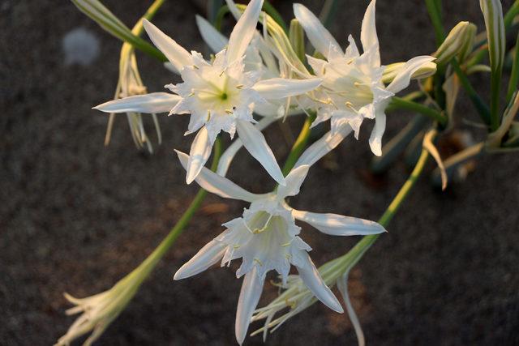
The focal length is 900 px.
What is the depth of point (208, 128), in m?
0.579
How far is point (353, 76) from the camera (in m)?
0.587
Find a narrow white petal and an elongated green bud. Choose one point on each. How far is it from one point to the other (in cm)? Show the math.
Narrow white petal: pixel (338, 224), depth: about 58.8 cm
Elongated green bud: pixel (416, 75), depth: about 56.4 cm
Offset across the image: about 10.5 cm
Depth offset = 58.8 - 56.4 = 2.4 cm
Total distance = sqrt(offset across the image^2 + depth offset^2) = sqrt(10.5^2 + 2.4^2) = 10.8 cm
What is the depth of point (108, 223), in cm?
94.4
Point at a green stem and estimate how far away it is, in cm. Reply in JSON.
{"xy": [179, 224], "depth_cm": 64.2}
